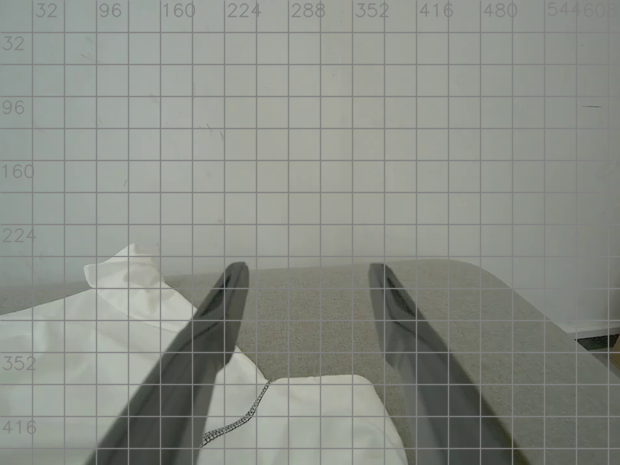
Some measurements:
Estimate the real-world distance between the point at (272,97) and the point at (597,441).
about 0.536 meters
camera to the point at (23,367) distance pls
about 0.267 meters
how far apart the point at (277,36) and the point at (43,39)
about 0.342 meters
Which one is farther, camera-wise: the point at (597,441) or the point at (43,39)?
the point at (43,39)
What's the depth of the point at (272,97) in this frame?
about 0.500 meters
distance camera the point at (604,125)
about 0.546 meters
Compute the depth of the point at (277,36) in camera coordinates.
about 0.464 meters
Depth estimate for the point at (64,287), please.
about 0.454 meters
